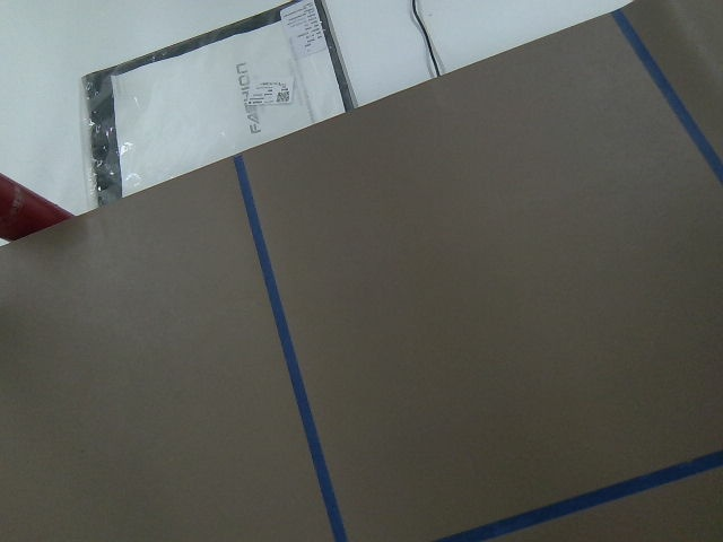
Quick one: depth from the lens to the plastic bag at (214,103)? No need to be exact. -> 27 inches.
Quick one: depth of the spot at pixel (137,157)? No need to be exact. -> 27 inches.
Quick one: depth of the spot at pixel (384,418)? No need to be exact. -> 17 inches.
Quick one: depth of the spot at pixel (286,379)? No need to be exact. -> 18 inches.
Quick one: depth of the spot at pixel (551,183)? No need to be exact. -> 18 inches.
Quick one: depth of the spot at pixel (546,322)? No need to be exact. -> 17 inches.
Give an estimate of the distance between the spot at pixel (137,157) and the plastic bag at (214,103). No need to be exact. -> 5 inches.
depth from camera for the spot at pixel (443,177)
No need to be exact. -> 19 inches.
